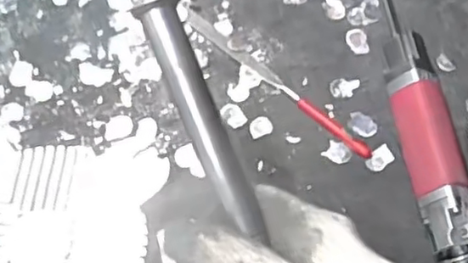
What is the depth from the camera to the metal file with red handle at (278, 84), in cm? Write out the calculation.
Edge pixels: (186, 13), (371, 157)
True span across the line of sight ≈ 16.0 cm
Span in pixels = √((371 - 186)² + (157 - 13)²) = 234 px
Focal length ≈ 630 px
Depth = focal length × true span / span in pixels = 630 × 16.0 / 234 = 43.1 cm
